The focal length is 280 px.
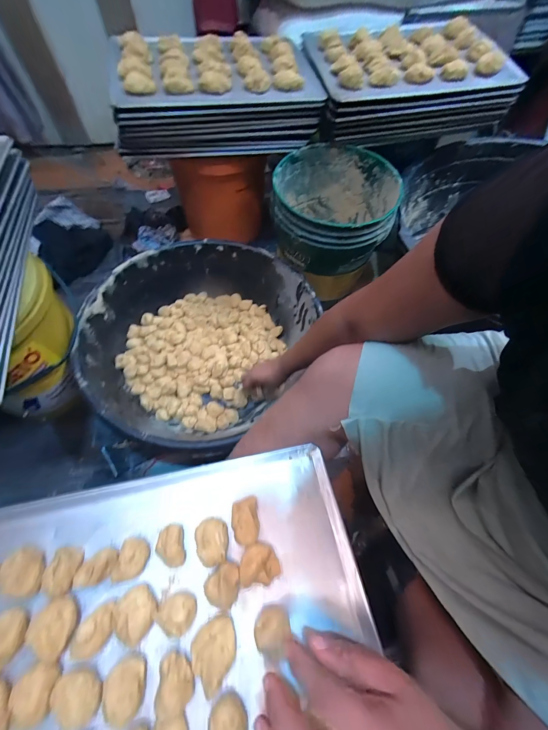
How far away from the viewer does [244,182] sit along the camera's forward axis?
0.760 metres

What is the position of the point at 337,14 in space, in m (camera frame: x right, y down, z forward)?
(0.149, -0.822, 0.666)

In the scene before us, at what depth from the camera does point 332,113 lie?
60.6 centimetres

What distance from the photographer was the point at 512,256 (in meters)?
0.244

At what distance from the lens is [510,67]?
0.621 m

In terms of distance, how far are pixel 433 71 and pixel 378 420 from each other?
0.792m

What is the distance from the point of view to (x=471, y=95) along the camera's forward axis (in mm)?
633

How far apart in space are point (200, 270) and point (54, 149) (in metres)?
0.938

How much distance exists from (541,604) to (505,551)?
0.050 m

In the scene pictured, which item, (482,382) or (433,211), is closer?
(482,382)

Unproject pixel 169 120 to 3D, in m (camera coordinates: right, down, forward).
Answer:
(-0.211, -0.495, 0.576)

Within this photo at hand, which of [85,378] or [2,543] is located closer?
[2,543]

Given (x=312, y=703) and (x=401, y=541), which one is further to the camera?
(x=401, y=541)

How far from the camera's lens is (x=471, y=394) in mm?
338

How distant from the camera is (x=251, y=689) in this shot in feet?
0.852

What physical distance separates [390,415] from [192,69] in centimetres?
77.4

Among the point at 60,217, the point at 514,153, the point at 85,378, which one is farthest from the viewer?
the point at 60,217

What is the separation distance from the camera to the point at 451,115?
0.667m

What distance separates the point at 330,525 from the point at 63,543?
0.957 feet

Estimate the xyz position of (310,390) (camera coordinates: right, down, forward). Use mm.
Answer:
(51, 35, 400)

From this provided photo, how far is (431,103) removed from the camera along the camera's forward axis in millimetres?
634

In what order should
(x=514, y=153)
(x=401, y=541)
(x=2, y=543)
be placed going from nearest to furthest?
(x=2, y=543) → (x=401, y=541) → (x=514, y=153)

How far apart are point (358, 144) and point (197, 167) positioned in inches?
15.44
